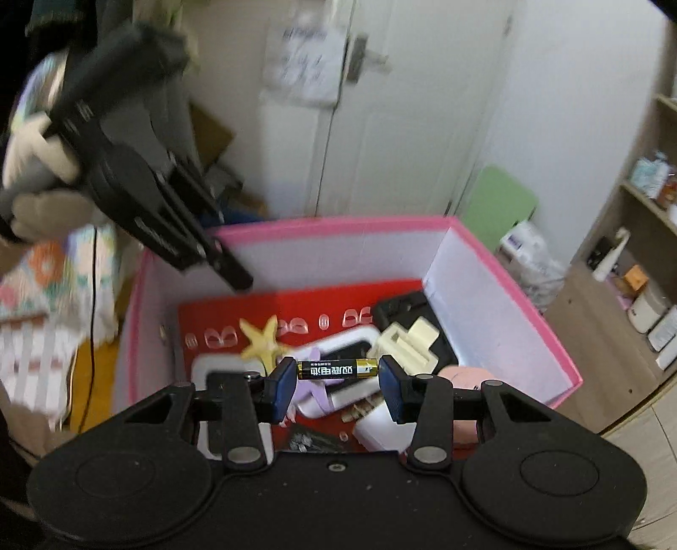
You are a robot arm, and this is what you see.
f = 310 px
how about the black-and-gold AA battery at pixel (337, 368), is it farther than 6 centimetres from the camera
(yes/no)

Yes.

how about the point at (457, 486), is it farther than 8 centimetres from the camera
(yes/no)

No.

how about the point at (124, 402), is it farther than 16 centimetres from the camera
(yes/no)

Yes.

how about the point at (196, 64), is it farther than 100 centimetres from the camera
(yes/no)

No.

how about the point at (563, 300), is it farther than 50 centimetres from the camera
(yes/no)

Yes.

how about the point at (431, 45), is it farther than 60 centimetres from the camera
(yes/no)

Yes.

